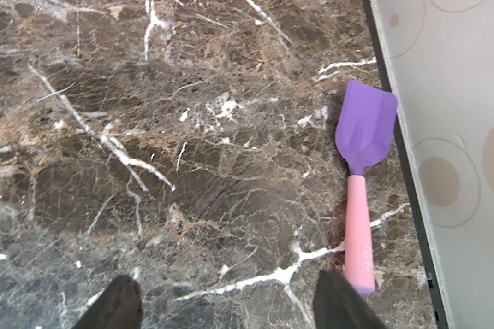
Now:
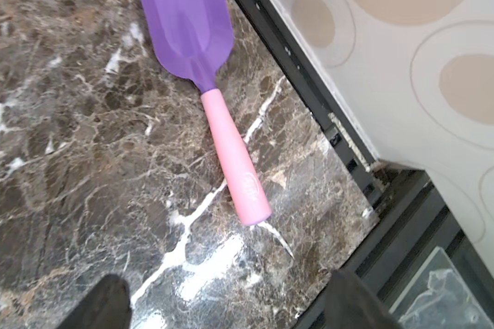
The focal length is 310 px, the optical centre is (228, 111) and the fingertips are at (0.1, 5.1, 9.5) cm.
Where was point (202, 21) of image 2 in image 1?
[370, 131]
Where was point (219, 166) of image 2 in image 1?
[342, 231]
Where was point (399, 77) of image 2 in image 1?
out of view
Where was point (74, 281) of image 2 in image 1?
[217, 238]
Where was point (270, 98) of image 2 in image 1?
[393, 212]
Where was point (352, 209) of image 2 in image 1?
out of view
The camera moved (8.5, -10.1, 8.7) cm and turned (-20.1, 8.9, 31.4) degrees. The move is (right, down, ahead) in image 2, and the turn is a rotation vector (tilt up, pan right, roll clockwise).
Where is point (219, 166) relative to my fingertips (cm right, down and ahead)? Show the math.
Same point in image 1: (342, 231)
Lens distortion: small
Corrected for the turn = (342, 231) rotated by (20.1, -8.9, -31.4) degrees = (302, 62)
Shift in y = 62 - 166 = -104 px
Pixels from centre = 62 - 111 = -49 px
Depth = (focal length × move down - pixels from centre × move ahead) / shift = (310 × (-10.1) - (-49) × 8.7) / (-104) = (-3131 - (-426.3)) / (-104) = -2704.7 / (-104) = 26.0 cm
Right of the camera ≈ -0.7 cm
Down from the camera ≈ 4.2 cm
Offset = (right, down, depth) - fingertips = (-0.7, 4.2, 26.0) - (0.1, 5.1, 9.5) = (-0.8, -0.9, 16.5) cm
Between the fingers? no
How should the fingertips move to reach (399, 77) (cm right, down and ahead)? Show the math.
Same point in image 1: out of view, so can't triangulate
Depth by eye ≈ 27.8 cm
Right of the camera ≈ 15.4 cm
Down from the camera ≈ -2.9 cm
Offset = (right, down, depth) - fingertips = (15.4, -2.9, 27.8) - (0.1, 5.1, 9.5) = (15.3, -8.0, 18.3) cm
Between the fingers? no
